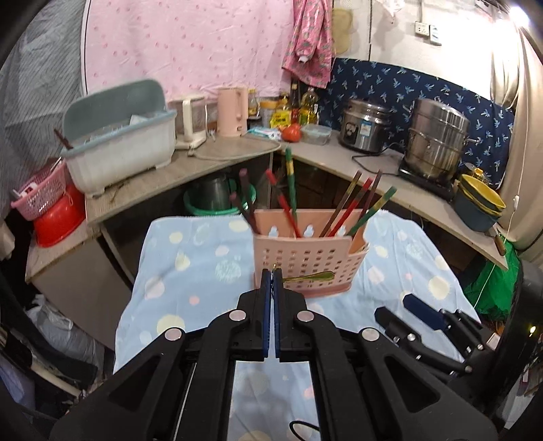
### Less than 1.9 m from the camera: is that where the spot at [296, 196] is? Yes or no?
Yes.

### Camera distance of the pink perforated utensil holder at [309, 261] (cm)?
30.0 cm.

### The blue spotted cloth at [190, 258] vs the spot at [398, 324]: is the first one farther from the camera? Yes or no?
Yes.

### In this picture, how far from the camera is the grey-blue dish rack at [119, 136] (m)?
0.444 m.

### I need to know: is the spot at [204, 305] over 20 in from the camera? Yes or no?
No.

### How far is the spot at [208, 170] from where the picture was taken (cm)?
64.2 cm.

